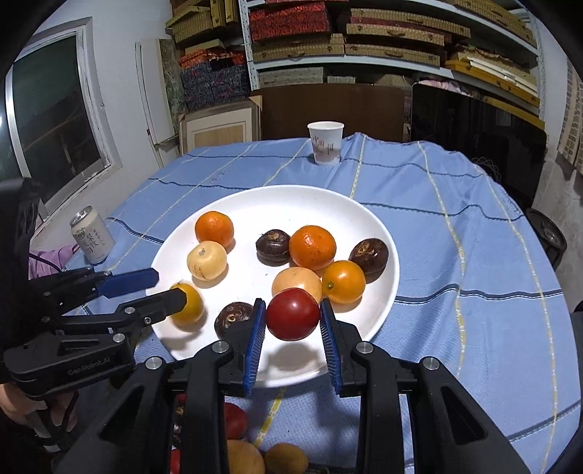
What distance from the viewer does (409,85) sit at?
0.890 m

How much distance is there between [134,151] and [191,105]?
56.2 cm

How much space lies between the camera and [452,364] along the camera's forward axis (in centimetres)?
13.6

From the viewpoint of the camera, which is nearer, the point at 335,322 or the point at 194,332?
the point at 335,322

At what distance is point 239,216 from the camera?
0.298 meters

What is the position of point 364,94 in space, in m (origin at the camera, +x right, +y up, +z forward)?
(0.390, 0.830, 0.960)

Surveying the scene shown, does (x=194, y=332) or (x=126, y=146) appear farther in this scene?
(x=126, y=146)

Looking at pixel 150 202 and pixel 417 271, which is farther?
pixel 150 202

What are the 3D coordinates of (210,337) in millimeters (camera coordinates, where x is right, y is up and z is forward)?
(-74, -79, 180)

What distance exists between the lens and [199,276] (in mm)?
210

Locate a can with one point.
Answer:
(92, 237)

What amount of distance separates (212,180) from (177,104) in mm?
1398

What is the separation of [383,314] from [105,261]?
41.1cm

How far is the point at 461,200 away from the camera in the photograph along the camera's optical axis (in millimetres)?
306

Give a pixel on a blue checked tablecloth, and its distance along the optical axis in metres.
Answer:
(456, 233), 0.244 metres

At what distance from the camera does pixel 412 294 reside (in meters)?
0.200

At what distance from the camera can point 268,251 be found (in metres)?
0.231

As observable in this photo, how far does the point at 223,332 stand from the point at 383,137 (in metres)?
1.271

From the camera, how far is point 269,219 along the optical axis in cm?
29.6

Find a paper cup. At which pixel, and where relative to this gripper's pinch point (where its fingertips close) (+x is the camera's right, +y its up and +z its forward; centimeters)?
[325,142], offset (6.3, 24.2, 27.0)
